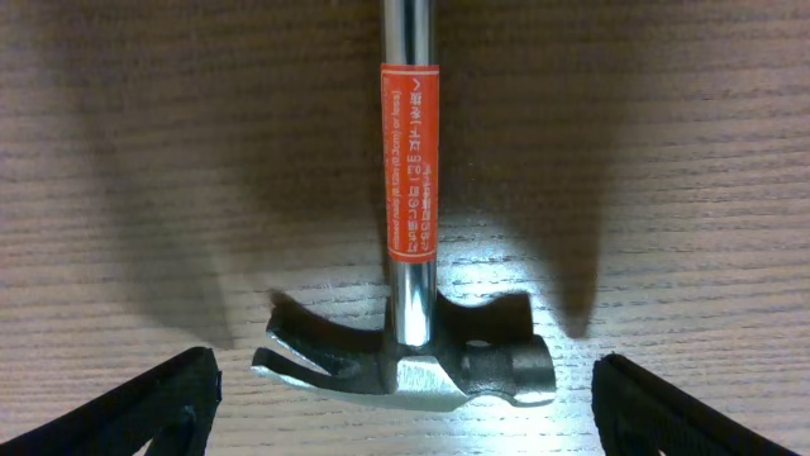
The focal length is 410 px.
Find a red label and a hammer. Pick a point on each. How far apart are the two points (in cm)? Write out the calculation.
Red label: at (409, 84), depth ≈ 6.7 cm
Hammer: at (443, 359), depth ≈ 8.9 cm
Difference across the image ≈ 5.2 cm
Depth difference = 8.9 - 6.7 = 2.2 cm
Straight-line distance = √(difference across the image² + depth difference²) = √(5.2² + 2.2²) = 5.6 cm
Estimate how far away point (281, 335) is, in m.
0.10
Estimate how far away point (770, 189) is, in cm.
8.6
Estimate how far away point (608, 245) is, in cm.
9.2
